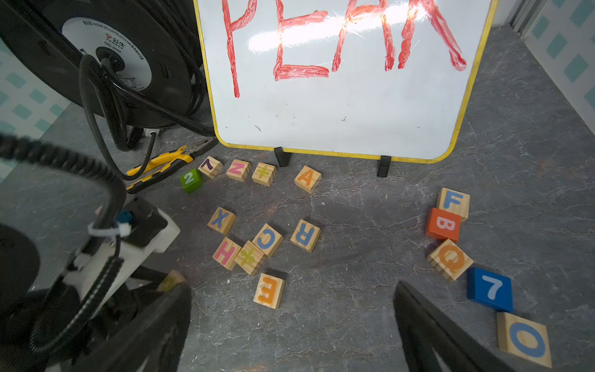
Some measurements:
how far sideways is the whiteboard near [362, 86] from the tool tip
(A) right by 9.0 cm
(B) left by 9.0 cm
Answer:
A
how far sideways is the sign block near [269, 290] from the tool tip
(A) left by 2.8 cm
(B) right by 2.8 cm
Answer:
A
how far sideways is the cube near [191, 181] from the tool tip
(A) right by 17.5 cm
(B) left by 17.5 cm
Answer:
B
